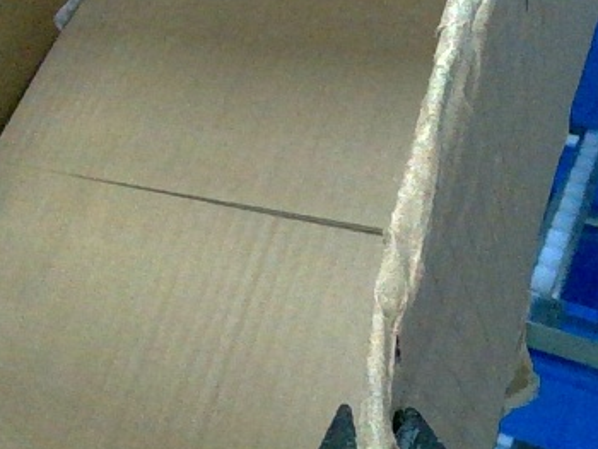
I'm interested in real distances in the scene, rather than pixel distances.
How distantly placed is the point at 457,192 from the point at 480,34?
0.024 metres

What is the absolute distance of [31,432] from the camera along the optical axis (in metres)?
0.304

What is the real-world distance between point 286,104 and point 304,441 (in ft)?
0.552

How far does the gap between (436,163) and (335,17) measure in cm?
28.8

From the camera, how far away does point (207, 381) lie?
0.958 ft

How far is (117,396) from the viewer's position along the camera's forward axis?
0.300 metres

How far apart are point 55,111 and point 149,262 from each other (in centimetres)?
12.4

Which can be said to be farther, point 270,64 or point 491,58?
point 270,64

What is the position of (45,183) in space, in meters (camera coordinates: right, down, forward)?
(-0.136, -0.022, 0.370)

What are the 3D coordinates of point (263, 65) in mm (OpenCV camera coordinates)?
(-19, -83, 366)

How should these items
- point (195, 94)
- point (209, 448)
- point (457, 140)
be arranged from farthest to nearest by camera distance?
point (195, 94) > point (209, 448) > point (457, 140)

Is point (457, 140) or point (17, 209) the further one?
point (17, 209)

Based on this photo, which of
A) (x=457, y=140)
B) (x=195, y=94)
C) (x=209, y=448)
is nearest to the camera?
(x=457, y=140)

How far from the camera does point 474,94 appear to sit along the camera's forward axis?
0.343ft

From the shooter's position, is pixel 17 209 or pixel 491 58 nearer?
pixel 491 58

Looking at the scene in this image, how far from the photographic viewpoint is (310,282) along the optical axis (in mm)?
300

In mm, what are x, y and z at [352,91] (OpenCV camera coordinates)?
(26, -65, 342)

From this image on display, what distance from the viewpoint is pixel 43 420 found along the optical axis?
305 millimetres

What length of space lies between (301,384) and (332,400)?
15 mm

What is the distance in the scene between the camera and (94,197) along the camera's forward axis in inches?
14.02

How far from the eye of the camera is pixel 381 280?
91 mm

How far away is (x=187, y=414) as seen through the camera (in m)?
0.287

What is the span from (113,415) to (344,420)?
0.234 metres
